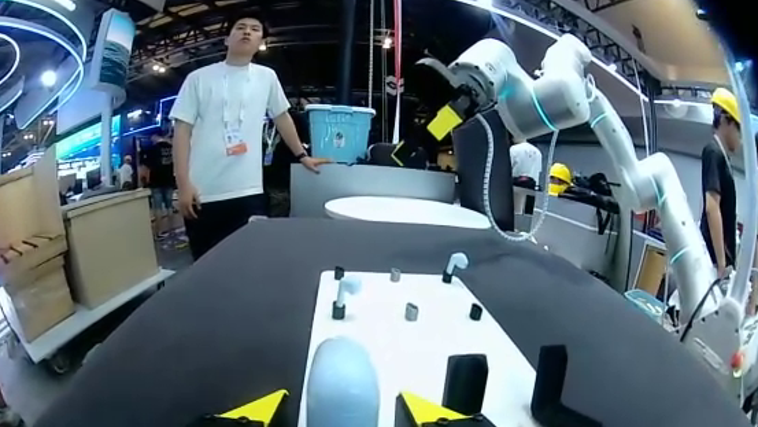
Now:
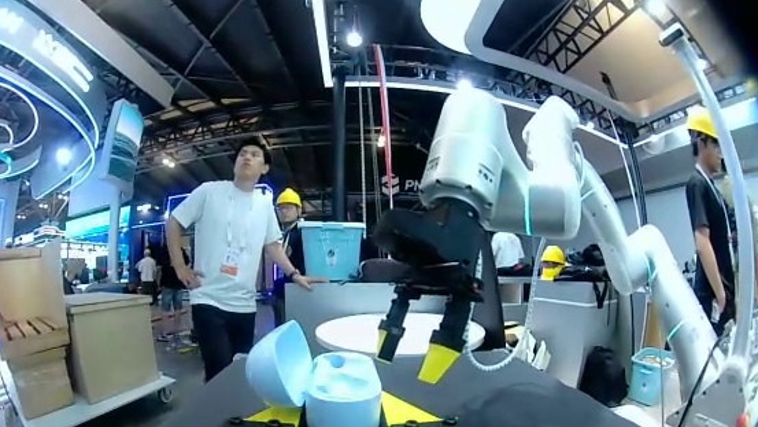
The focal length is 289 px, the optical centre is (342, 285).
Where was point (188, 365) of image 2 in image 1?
[186, 259]
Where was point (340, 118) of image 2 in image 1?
[349, 17]
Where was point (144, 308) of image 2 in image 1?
[143, 201]
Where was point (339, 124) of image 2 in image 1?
[347, 22]
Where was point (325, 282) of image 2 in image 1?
[333, 163]
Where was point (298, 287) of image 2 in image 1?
[304, 169]
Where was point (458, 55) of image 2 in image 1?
out of view
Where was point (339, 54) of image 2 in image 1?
out of view
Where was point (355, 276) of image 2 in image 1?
[363, 159]
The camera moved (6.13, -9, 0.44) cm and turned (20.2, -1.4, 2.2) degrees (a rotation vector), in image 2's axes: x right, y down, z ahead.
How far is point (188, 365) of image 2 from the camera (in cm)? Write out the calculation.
Same point in image 1: (186, 259)
Lens distortion: too large to triangulate
Depth by eye ~ 241.8 cm
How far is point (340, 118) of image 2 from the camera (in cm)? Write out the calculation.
Same point in image 1: (349, 17)
Lens distortion: too large to triangulate
Depth by eye ~ 280.3 cm
